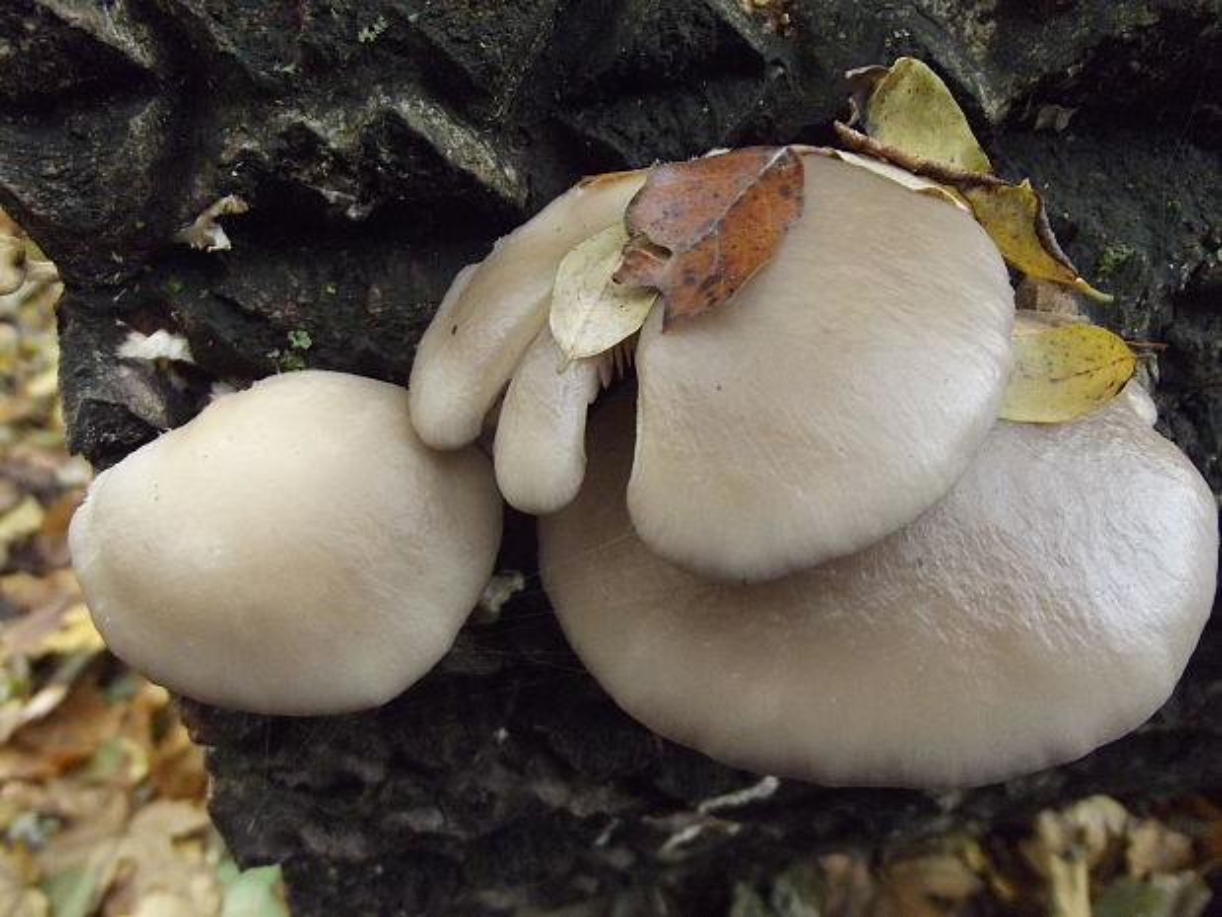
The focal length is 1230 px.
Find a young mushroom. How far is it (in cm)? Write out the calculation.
Pixel: (913, 612)
Edge pixels: (576, 647), (1215, 576)
Size in pixels = sqrt((1215 - 576)^2 + (647 - 576)^2) = 643 px
Physical size: about 10.7 cm
Depth = focal length * physical size / size in pixels = 1230 * 10.7 / 643 = 20.5 cm
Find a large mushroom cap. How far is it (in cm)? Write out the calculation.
Pixel: (290, 549)
Edge pixels: (81, 576), (499, 517)
Size in pixels = sqrt((499 - 81)^2 + (576 - 517)^2) = 422 px
Physical size: about 7.2 cm
Depth = focal length * physical size / size in pixels = 1230 * 7.2 / 422 = 21.0 cm
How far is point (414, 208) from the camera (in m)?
0.244
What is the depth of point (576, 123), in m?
0.245
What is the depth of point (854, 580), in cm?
20.5
